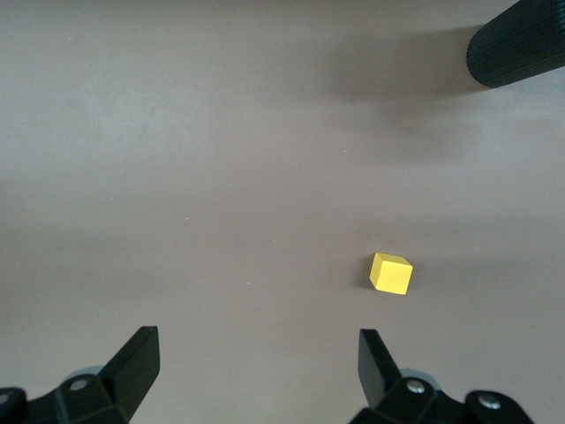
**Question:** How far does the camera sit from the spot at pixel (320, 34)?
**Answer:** That's 51.8cm.

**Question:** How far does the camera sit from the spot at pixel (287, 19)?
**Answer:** That's 51.6cm.

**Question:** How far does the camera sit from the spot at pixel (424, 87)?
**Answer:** That's 52.7cm.

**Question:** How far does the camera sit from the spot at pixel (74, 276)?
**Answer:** That's 59.7cm.

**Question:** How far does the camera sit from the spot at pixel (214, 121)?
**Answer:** That's 54.5cm.

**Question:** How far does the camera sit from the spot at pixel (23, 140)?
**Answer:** That's 55.8cm.

